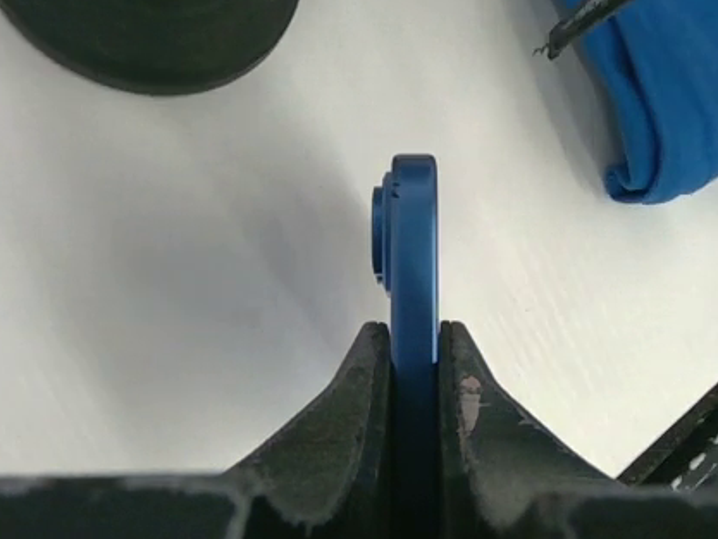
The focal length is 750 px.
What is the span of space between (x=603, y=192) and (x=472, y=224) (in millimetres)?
75

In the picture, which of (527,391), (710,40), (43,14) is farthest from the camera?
(710,40)

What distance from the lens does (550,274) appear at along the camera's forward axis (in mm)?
326

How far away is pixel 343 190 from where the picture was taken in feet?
0.966

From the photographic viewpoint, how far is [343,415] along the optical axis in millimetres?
97

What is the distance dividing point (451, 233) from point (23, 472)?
17.6cm

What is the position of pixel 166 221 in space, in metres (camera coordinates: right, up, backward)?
(-0.067, 0.017, -0.268)

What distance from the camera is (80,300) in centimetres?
25.4

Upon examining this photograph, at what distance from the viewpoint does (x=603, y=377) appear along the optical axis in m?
0.330

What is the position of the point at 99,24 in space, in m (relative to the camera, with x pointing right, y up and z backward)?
(-0.086, 0.081, -0.253)

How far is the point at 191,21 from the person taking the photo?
0.263 m

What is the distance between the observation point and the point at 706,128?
0.332 metres

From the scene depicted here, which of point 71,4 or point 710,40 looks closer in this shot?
point 71,4

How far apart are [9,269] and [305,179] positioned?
0.106 metres

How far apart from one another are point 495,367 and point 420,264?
0.657 ft

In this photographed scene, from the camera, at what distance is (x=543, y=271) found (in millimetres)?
325

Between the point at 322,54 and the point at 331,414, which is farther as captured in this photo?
the point at 322,54

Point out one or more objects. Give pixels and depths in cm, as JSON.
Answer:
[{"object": "blue phone", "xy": [415, 243], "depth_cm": 12.0}]
